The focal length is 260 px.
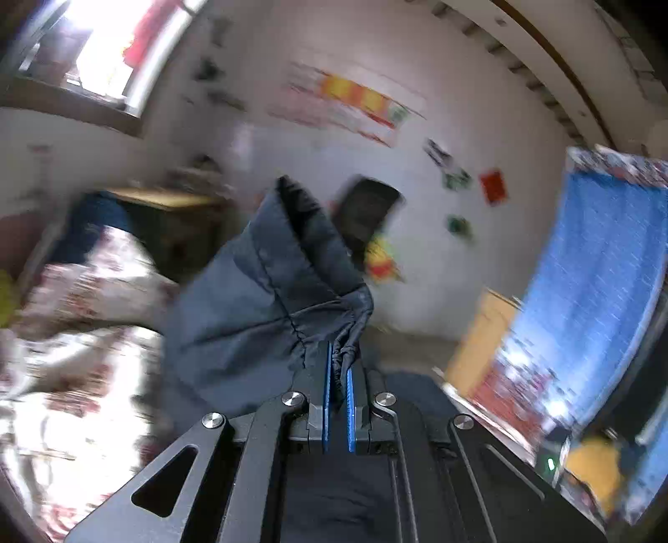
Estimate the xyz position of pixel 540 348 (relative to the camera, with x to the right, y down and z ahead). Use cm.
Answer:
(92.2, 31.5, 84.3)

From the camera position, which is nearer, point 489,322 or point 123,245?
point 123,245

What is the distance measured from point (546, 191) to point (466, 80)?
153.4 centimetres

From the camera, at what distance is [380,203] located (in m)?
1.03

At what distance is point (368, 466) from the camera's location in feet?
1.05

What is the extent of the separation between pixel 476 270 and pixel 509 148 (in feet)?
4.28

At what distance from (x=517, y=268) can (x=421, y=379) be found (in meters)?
2.46

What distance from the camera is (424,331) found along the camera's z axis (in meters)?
2.30

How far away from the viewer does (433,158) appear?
1.78 meters

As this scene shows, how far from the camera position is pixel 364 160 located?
5.637ft

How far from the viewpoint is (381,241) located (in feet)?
6.38

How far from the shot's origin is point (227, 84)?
127.3 centimetres

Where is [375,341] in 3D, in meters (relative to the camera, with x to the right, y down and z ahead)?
(0.301, 0.463, 1.844)

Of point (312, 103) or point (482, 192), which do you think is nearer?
point (312, 103)

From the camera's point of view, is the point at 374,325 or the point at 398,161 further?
the point at 374,325

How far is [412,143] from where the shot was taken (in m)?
1.72

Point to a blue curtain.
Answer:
[601, 284]

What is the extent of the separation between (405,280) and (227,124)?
6.086ft
